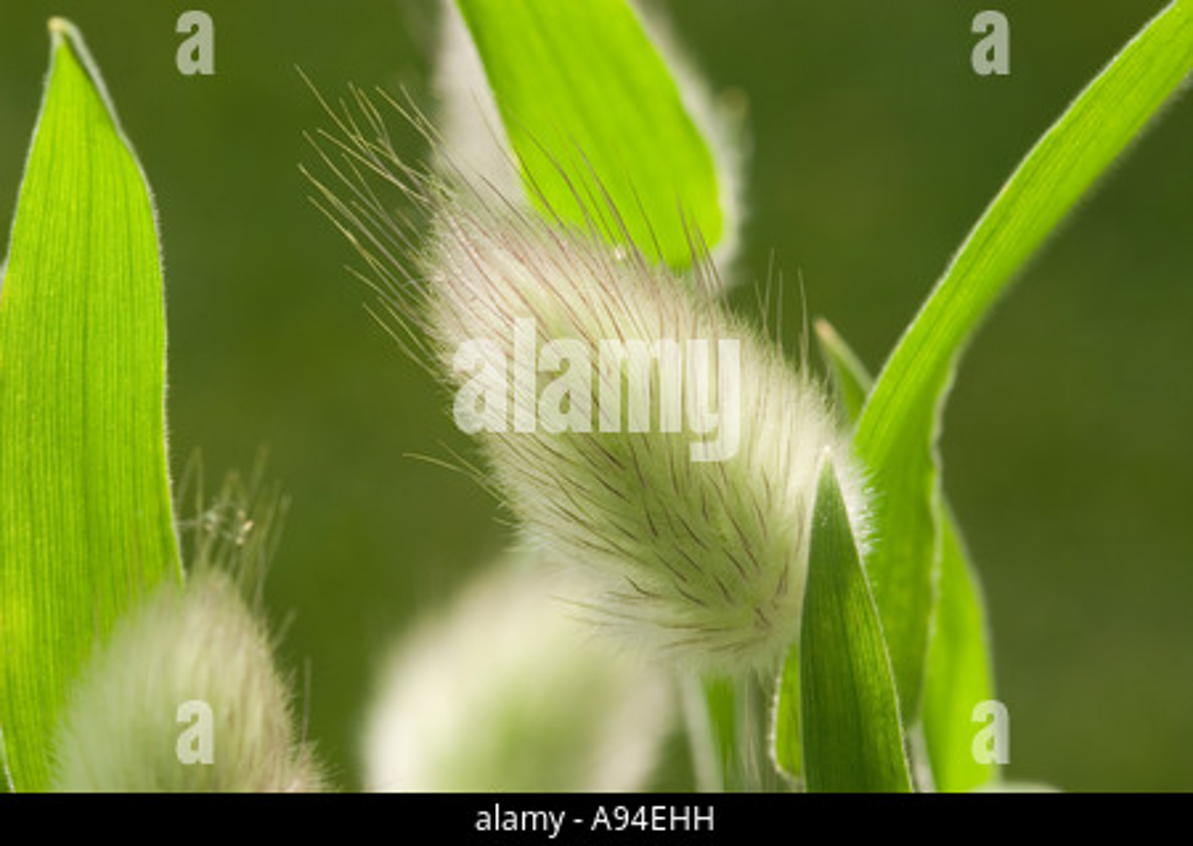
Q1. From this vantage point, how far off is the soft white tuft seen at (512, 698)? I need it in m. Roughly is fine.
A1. 0.19 metres

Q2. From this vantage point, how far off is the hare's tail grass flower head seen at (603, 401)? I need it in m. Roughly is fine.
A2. 0.16 metres

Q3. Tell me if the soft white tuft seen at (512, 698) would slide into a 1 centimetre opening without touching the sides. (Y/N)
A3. N

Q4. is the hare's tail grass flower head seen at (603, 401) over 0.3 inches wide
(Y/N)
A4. Y

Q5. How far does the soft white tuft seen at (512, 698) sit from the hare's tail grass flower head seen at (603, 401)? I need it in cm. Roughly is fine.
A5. 3 centimetres

